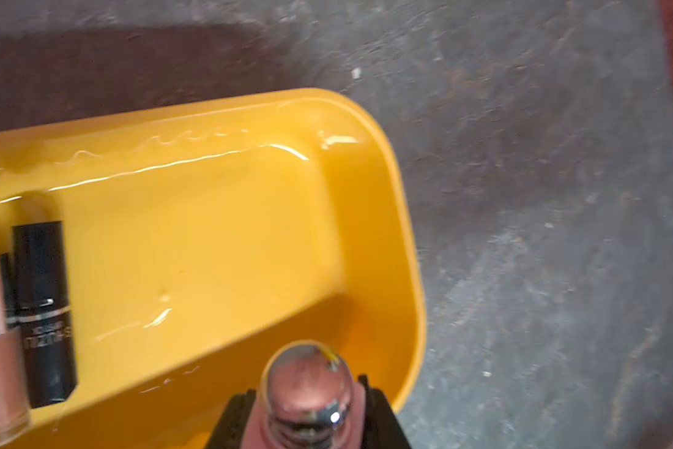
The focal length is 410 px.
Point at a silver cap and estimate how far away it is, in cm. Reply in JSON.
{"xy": [307, 381], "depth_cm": 7.2}
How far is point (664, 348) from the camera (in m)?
0.46
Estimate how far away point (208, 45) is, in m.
0.25
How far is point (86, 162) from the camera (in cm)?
19.5
